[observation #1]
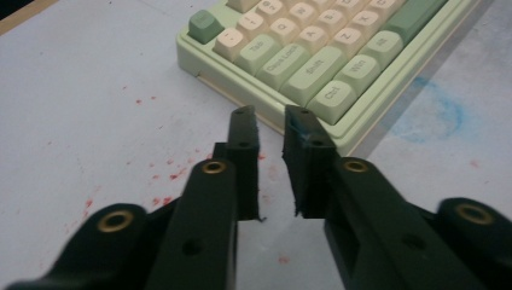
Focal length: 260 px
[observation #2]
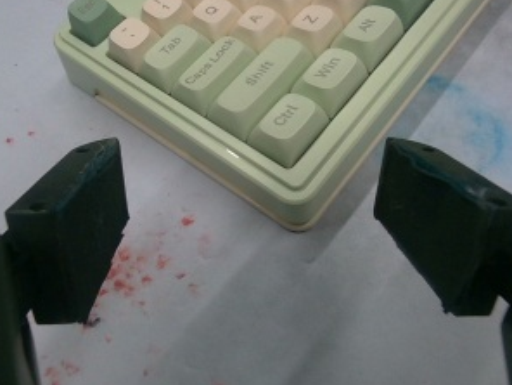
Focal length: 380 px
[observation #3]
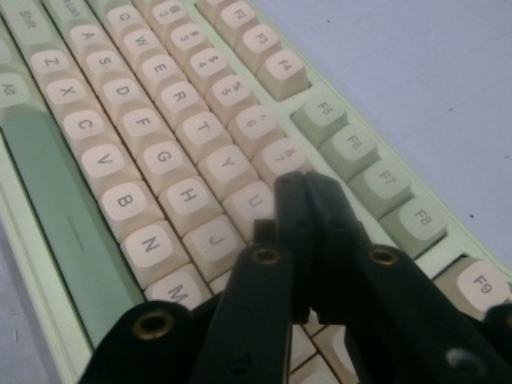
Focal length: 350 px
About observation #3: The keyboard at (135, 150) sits 13.5 centimetres from the camera.
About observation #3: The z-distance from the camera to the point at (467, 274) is 11.1 centimetres.
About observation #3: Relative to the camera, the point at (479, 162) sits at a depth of 18.6 centimetres.
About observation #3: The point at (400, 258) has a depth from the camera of 7.0 centimetres.
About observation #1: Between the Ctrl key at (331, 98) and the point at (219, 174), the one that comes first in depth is the point at (219, 174).
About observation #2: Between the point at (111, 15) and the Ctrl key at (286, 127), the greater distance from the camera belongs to the point at (111, 15).
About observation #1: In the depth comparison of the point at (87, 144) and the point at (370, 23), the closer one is the point at (370, 23).
